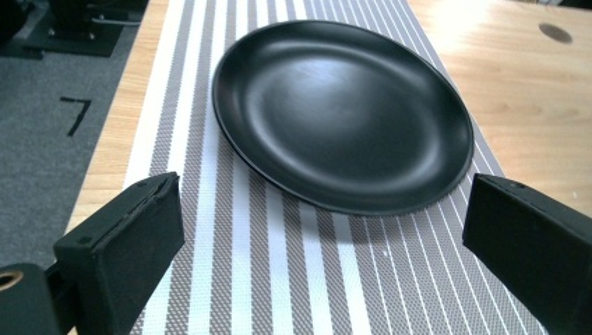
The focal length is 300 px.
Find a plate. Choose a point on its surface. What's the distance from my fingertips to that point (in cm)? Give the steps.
Where the fingertips would meet: pixel (321, 187), depth ≈ 11.4 cm
Plate: pixel (342, 115), depth ≈ 26.4 cm
Forward = object depth - fingertip depth = 26.4 - 11.4 = 15.0 cm
Right of the fingertips ≈ 3.1 cm
Down from the fingertips ≈ -5.3 cm
Total distance = √(forward² + right² + down²) = √(15.0² + 3.1² + (-5.3)²) = 16.2 cm
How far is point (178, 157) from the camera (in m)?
0.216
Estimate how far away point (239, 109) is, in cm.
23.5
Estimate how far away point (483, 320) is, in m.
0.188
